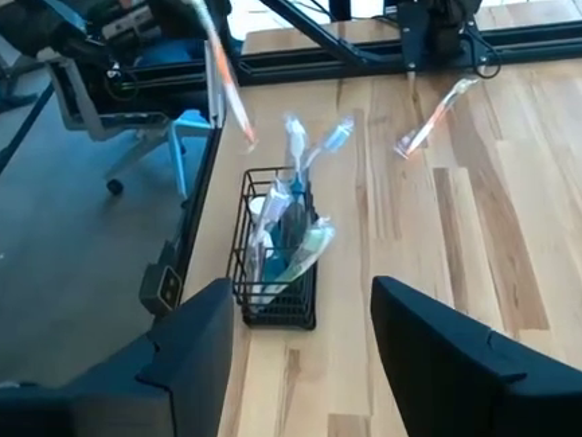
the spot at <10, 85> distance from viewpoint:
2.5m
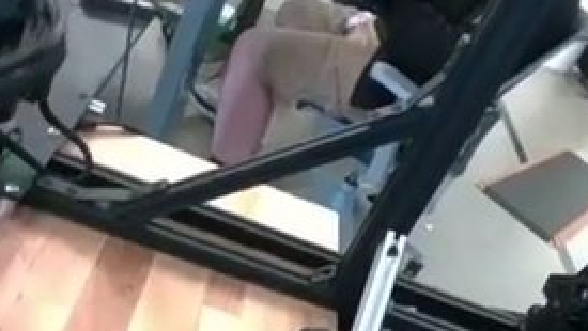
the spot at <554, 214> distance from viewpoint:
3.4m
